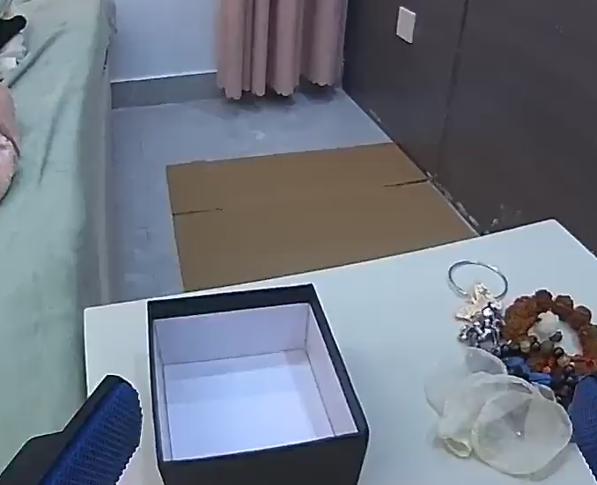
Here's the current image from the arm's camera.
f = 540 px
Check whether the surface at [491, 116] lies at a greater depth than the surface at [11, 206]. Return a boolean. true
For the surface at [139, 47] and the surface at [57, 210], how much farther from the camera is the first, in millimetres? 1169mm
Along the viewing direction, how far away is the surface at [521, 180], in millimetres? 1077mm
